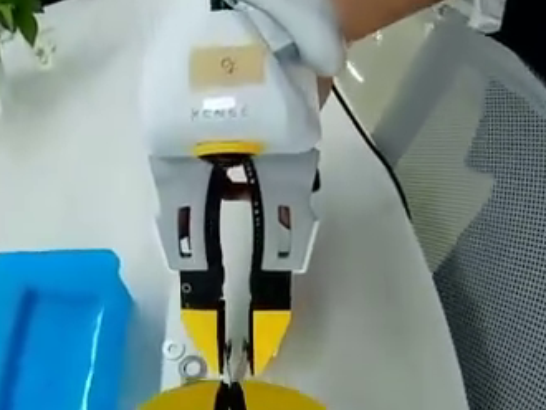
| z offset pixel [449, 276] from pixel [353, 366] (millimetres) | 68 |
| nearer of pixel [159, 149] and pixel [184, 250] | pixel [159, 149] |
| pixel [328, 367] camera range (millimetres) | 214 |
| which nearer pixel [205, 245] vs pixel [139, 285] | pixel [205, 245] |
